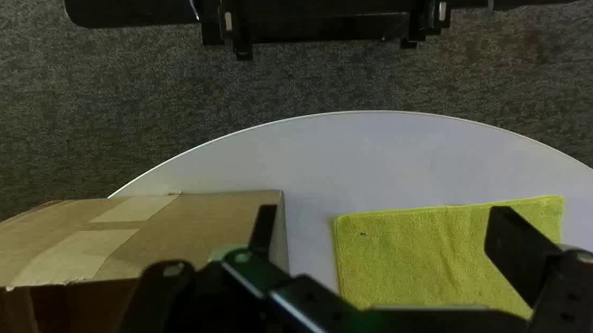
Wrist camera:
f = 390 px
The point at (538, 210) lies at roughly 589 millimeters from the camera.
The Euclidean distance from the point at (576, 200) to the point at (121, 37) measures 1296 millimeters.
The depth of the point at (276, 124) is 579 millimeters.
The actual distance between the point at (360, 55) and the point at (276, 124) is close to 811 millimeters.
The camera depth at the point at (30, 119) is 1324 millimeters.
